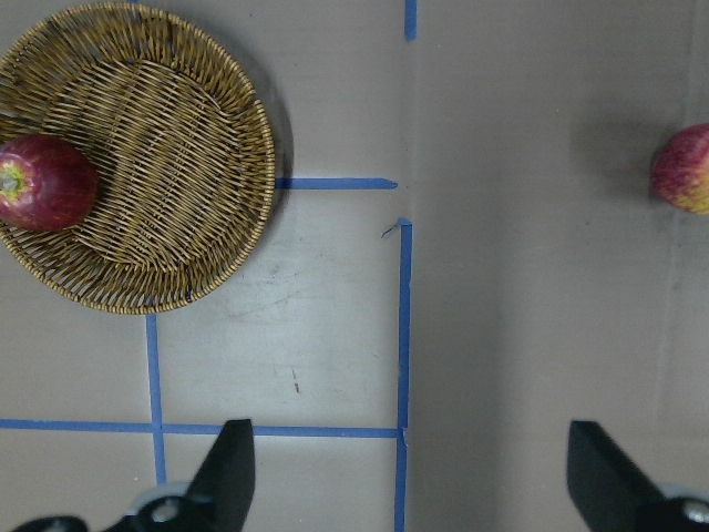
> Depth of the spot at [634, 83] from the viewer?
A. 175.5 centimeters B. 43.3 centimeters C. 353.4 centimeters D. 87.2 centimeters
B
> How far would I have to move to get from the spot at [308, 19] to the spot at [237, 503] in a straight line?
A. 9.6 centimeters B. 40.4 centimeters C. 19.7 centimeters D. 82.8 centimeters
B
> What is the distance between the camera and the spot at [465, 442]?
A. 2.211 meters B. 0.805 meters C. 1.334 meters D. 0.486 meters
D
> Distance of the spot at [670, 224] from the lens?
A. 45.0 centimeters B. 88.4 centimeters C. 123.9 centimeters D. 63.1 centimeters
A
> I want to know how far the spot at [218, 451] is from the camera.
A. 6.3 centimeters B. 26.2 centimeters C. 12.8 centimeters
C
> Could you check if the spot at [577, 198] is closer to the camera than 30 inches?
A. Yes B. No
A
